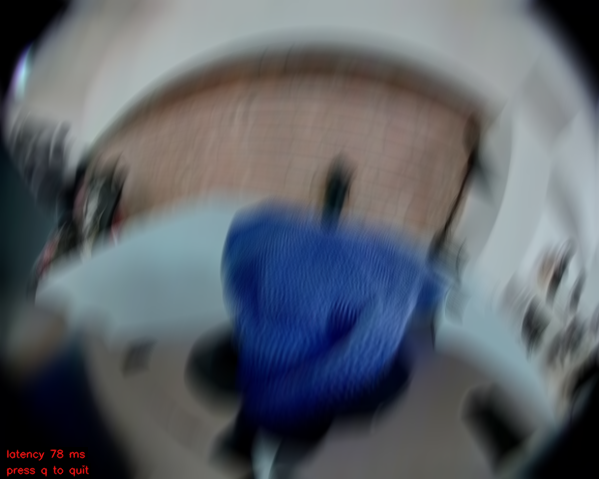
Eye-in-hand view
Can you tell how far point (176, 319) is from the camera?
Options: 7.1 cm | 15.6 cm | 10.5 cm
15.6 cm
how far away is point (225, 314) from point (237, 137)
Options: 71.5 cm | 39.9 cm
71.5 cm
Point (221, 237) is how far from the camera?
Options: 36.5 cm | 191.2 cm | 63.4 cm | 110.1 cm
36.5 cm
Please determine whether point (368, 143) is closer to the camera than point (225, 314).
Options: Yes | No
No
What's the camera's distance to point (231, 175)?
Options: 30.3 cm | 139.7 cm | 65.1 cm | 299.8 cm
65.1 cm
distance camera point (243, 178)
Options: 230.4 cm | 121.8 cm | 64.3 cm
64.3 cm
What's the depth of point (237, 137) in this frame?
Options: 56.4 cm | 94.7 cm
56.4 cm
